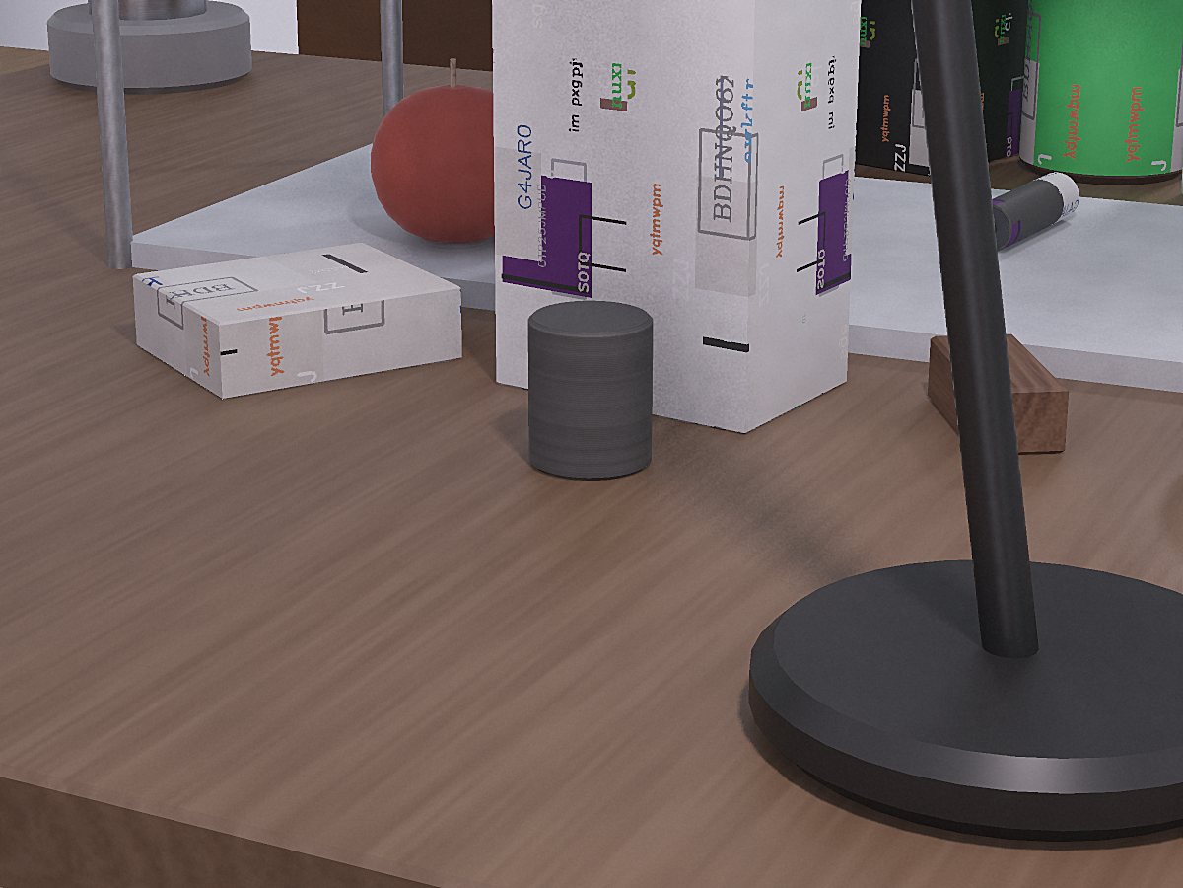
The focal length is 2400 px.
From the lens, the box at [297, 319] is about 29.4 inches away.
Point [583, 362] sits 26.0 inches from the camera.
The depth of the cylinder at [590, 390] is 26.0 inches.
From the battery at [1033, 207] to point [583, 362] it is 11.5 inches.
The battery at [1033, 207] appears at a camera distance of 35.0 inches.
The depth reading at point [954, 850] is 18.4 inches.
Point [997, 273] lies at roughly 19.5 inches from the camera.
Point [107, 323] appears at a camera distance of 32.4 inches.
